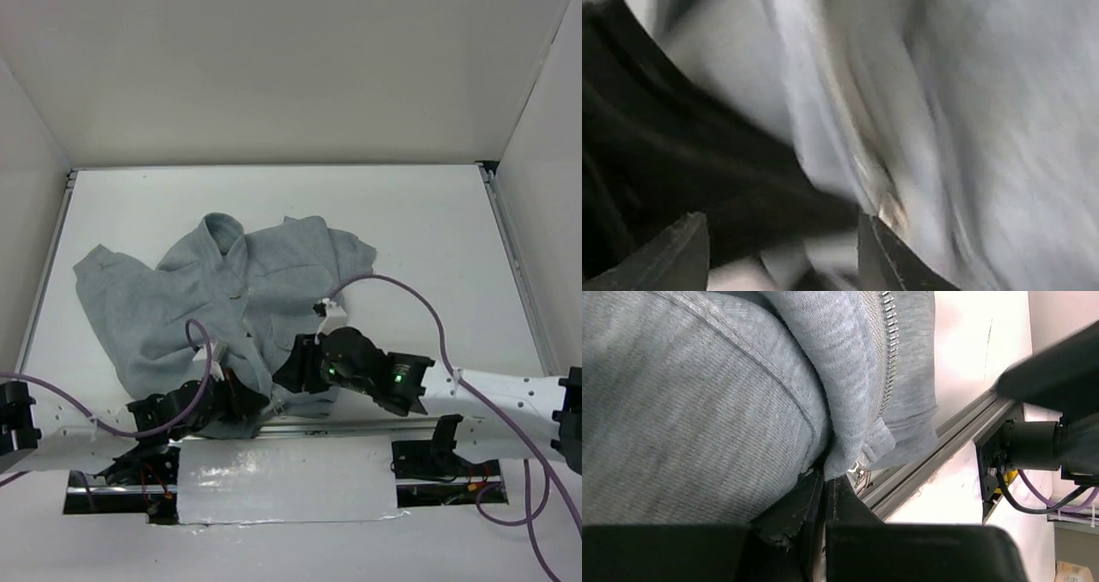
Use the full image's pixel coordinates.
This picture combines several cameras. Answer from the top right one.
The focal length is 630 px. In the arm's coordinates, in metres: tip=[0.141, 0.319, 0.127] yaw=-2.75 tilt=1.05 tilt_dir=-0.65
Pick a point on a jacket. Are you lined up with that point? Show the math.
Jacket: at (1047, 58)
Where the gripper would land if lowered straight down: (965, 199)
Error right in the picture ≈ 0.025 m
Error up in the picture ≈ 0.048 m
Picture right, in the arm's axes = (cos(yaw), sin(yaw)) = (cos(-2.75), sin(-2.75)) = (-0.924, -0.382)
Picture up, in the arm's axes = (-sin(yaw), cos(yaw)) = (0.382, -0.924)
Move = error right × picture right + error up × picture up = 0.025 × (-0.924, -0.382) + 0.048 × (0.382, -0.924) = (-0.005, -0.054) m
Target = tip + move = (0.141, 0.319) + (-0.005, -0.054) = (0.136, 0.265) m
Distance to move = √((-0.005)² + (-0.054)²) = 0.054 m
Lined up (within 0.02 m)? 0.054 ≥ 0.02, so no
